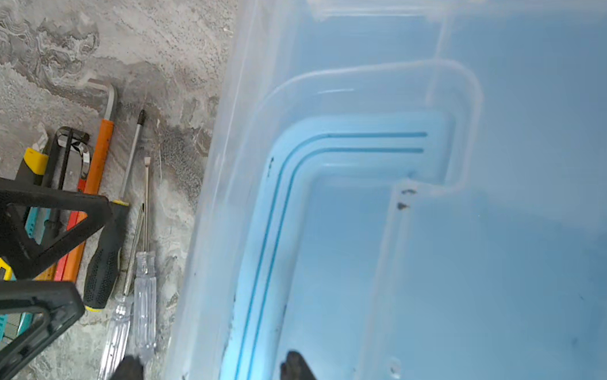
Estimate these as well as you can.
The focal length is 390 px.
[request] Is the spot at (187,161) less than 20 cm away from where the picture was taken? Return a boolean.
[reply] false
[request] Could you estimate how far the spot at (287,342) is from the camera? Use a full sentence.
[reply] The camera depth at the spot at (287,342) is 21.9 cm.
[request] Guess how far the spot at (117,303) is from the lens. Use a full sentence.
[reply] From the lens, the spot at (117,303) is about 28.8 cm away.
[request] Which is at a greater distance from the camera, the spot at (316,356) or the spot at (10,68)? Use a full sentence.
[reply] Of the two, the spot at (316,356) and the spot at (10,68), the farther is the spot at (10,68).
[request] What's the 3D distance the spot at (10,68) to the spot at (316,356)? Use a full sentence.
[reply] The distance of the spot at (10,68) from the spot at (316,356) is about 42.7 cm.
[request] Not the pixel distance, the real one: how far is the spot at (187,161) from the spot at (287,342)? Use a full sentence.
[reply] The real-world distance between the spot at (187,161) and the spot at (287,342) is approximately 14.3 cm.
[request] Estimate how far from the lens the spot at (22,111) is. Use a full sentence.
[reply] The camera sees the spot at (22,111) at a depth of 35.6 cm.
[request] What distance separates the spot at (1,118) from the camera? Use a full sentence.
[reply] From where the picture was taken, the spot at (1,118) is about 36.8 cm away.
